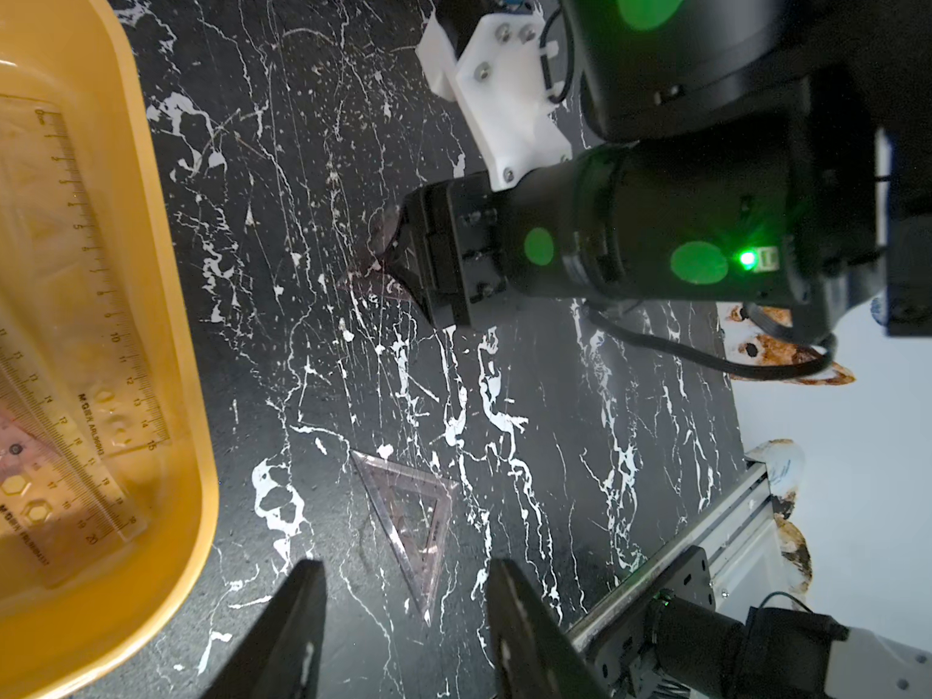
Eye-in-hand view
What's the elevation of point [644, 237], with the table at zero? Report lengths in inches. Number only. 6.4
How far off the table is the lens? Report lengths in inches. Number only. 9.4
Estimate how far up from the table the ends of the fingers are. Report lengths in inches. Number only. 6.0
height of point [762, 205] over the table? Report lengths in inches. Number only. 7.6
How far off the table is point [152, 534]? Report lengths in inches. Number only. 0.6
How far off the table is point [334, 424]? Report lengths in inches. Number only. 0.0
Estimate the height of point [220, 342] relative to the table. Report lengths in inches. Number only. 0.0
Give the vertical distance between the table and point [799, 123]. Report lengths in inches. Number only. 8.0
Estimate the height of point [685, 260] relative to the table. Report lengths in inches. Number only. 6.7
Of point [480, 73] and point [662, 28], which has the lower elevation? point [480, 73]
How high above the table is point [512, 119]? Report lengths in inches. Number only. 4.3
